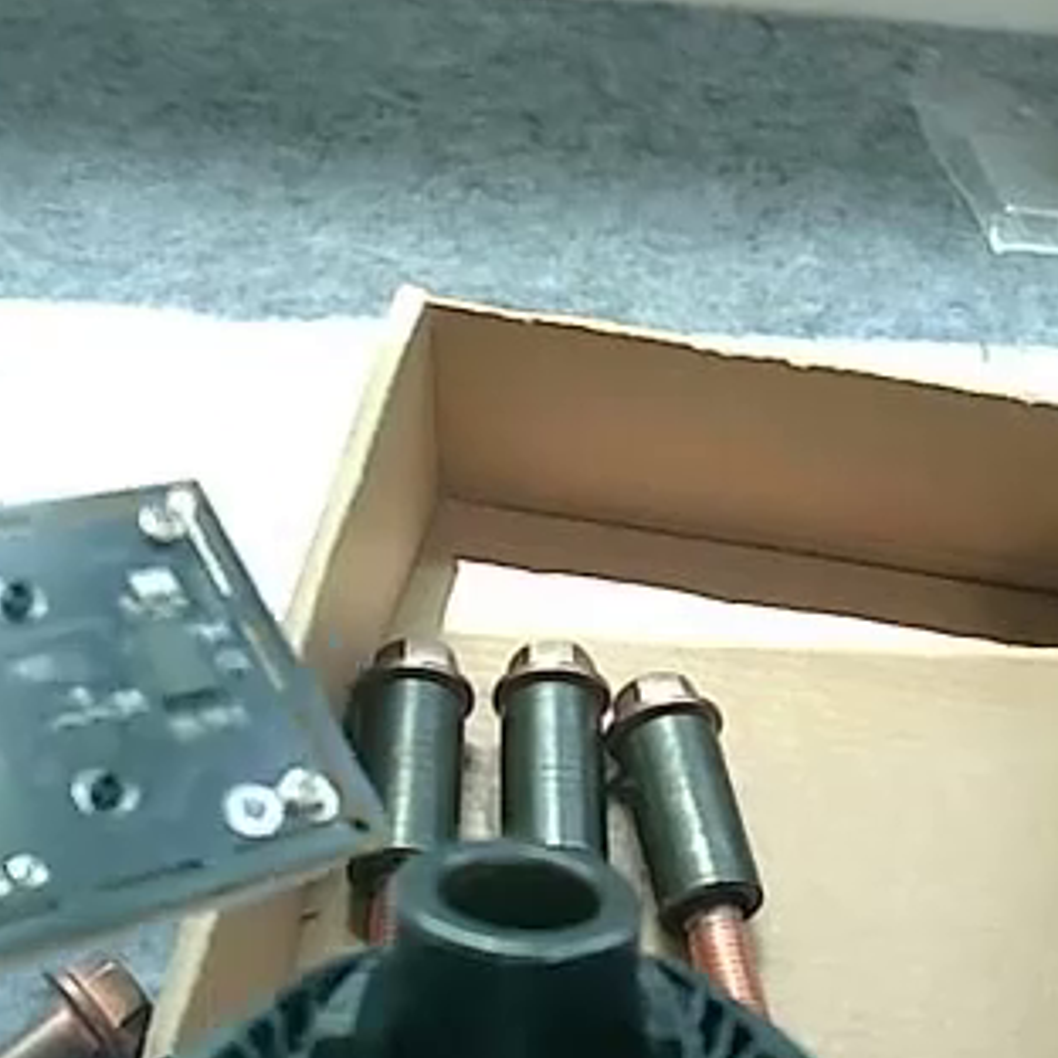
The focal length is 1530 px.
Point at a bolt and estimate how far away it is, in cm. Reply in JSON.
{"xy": [662, 737], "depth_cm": 25.8}
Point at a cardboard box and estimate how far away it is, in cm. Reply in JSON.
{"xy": [971, 615], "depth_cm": 30.7}
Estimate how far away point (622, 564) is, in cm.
30.5
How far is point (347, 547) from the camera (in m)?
0.24
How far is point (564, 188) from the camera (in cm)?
38.5
